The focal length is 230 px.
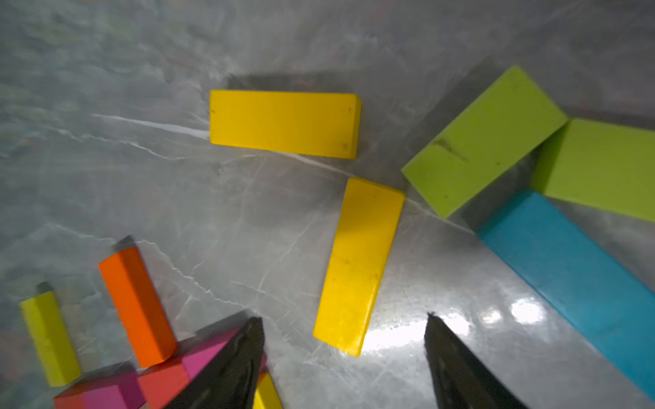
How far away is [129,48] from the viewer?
174 mm

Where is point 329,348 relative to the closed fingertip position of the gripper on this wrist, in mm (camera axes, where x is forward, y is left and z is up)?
(55, 4, -40)

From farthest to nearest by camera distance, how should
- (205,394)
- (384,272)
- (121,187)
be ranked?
(121,187) → (384,272) → (205,394)

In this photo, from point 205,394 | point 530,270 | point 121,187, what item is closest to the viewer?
point 205,394

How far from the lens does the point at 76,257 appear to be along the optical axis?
0.23 m

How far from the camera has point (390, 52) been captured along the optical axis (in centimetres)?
12.0

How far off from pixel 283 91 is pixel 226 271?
12.5cm

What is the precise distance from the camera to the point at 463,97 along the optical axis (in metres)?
0.11

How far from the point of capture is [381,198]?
116 millimetres

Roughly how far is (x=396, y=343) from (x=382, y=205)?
0.08 meters

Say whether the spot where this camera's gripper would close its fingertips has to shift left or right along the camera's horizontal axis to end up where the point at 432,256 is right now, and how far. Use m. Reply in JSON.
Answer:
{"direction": "right", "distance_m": 0.052}

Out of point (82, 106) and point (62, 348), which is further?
point (62, 348)

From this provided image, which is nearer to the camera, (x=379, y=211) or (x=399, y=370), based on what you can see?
(x=379, y=211)

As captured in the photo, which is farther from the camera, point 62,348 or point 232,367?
point 62,348

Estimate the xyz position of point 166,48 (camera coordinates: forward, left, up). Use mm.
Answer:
(163, 121, 101)

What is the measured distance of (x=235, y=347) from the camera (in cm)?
7.4

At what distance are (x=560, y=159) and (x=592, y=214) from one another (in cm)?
3.4

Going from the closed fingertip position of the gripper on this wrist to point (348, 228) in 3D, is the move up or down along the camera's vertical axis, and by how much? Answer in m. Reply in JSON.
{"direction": "up", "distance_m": 0.037}

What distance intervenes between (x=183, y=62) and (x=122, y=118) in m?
0.07

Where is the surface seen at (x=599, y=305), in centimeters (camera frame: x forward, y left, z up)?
(9.5, -10.9, -4.1)

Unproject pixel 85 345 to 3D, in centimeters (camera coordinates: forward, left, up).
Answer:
(23.8, 25.9, -14.0)

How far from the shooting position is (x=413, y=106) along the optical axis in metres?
0.12

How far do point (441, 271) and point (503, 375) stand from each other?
59 millimetres

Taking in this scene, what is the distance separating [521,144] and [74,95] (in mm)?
328

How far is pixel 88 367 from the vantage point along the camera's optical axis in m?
0.24

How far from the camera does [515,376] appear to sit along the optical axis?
119 mm

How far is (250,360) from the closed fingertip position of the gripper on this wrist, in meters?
0.03
